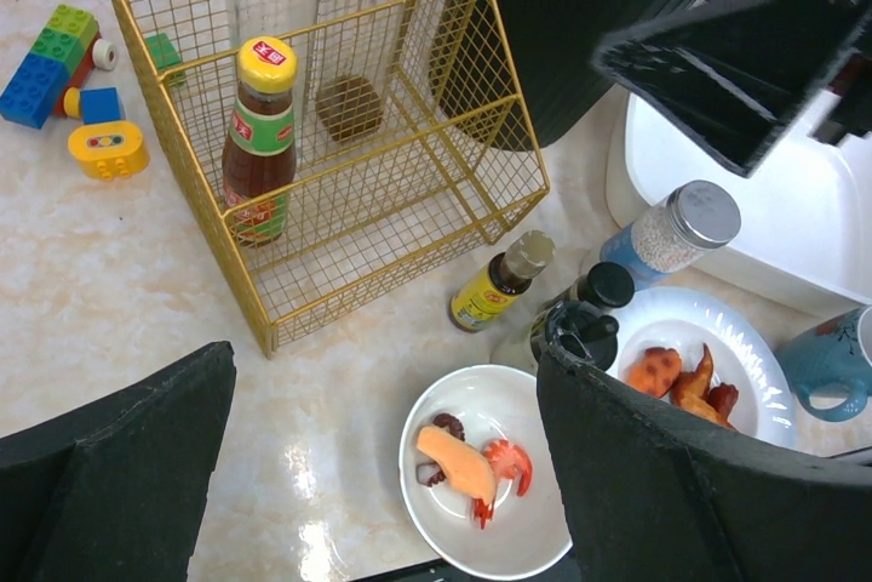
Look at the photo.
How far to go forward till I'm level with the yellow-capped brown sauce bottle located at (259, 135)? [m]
0.204
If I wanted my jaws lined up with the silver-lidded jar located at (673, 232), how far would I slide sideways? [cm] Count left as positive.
-23.8
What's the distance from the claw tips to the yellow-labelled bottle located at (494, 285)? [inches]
11.0
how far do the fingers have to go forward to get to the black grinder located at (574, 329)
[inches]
6.0
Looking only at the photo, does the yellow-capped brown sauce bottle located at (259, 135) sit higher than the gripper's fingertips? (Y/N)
Y
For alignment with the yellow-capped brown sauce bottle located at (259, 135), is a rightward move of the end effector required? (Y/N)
N
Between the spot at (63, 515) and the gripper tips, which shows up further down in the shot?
the spot at (63, 515)
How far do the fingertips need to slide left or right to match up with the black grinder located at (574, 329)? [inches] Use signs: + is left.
-5.8
